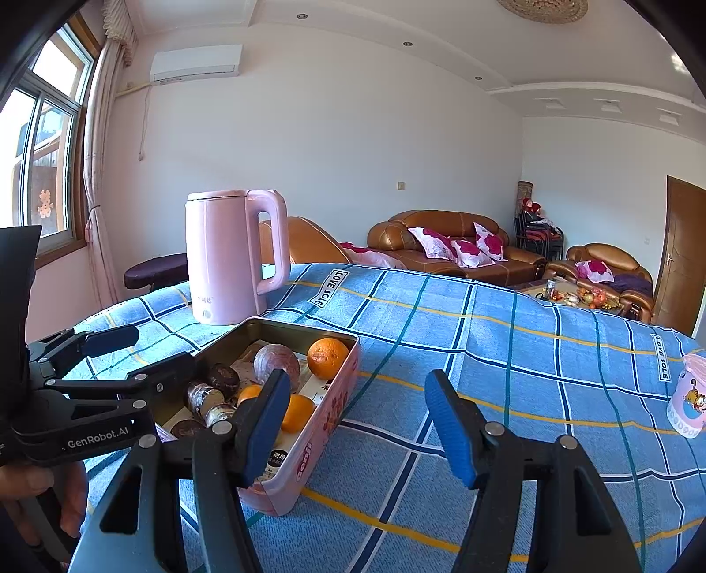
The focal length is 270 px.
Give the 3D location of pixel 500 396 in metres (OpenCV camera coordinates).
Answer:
(0.157, 0.102, 0.253)

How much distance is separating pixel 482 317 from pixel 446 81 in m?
3.61

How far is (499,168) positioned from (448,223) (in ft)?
5.37

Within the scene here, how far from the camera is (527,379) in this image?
0.898 ft

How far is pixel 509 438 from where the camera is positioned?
66mm

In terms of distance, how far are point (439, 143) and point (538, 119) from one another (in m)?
2.28

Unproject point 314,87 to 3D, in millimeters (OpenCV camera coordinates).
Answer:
(-380, -1991, 1895)

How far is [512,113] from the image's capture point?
3.03 metres

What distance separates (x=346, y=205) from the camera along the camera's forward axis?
2.45 metres

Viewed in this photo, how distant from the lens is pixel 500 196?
3374 mm

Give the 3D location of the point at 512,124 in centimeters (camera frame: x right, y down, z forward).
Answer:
(250.8, -287.3, 309.5)

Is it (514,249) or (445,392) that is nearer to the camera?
(445,392)

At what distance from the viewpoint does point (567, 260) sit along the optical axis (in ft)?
8.87

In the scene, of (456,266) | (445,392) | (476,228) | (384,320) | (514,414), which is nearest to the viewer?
(445,392)

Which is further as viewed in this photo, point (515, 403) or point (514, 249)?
point (514, 249)

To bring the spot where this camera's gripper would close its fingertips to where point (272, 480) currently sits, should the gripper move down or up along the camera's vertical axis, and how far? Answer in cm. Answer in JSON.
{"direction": "down", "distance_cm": 6.6}

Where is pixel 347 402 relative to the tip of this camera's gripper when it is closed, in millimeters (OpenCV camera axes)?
(-9, 62, 127)

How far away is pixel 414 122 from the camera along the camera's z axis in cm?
244.8

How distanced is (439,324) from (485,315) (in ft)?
0.24

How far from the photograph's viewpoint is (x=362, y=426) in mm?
226

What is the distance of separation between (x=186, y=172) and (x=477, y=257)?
105.65 inches

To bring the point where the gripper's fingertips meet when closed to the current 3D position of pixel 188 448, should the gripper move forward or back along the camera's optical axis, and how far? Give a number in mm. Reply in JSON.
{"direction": "back", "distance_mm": 66}

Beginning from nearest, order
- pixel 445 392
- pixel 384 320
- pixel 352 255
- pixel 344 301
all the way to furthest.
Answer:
pixel 445 392 < pixel 384 320 < pixel 344 301 < pixel 352 255

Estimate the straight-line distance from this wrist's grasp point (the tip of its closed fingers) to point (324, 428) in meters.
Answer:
0.10

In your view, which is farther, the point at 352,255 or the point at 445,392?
the point at 352,255

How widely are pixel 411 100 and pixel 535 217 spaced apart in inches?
91.76

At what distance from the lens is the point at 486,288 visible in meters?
0.41
